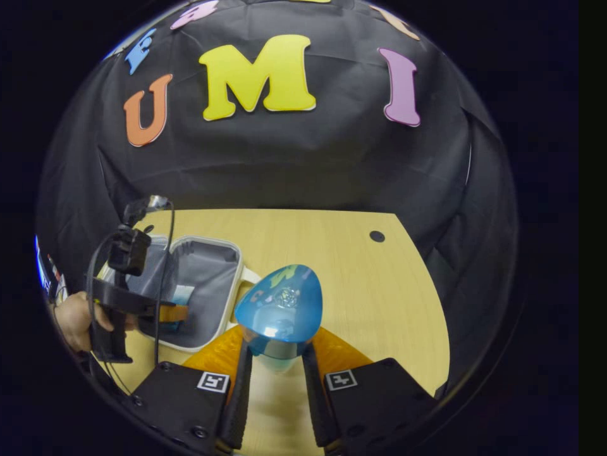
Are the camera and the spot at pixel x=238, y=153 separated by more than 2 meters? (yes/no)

no

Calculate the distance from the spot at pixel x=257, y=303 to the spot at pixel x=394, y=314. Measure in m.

0.441

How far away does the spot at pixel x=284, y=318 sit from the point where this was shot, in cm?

8.2

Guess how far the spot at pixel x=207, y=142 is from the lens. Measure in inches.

24.0

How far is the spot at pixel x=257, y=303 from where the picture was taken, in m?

0.088

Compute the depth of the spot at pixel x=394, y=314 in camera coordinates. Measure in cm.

41.2

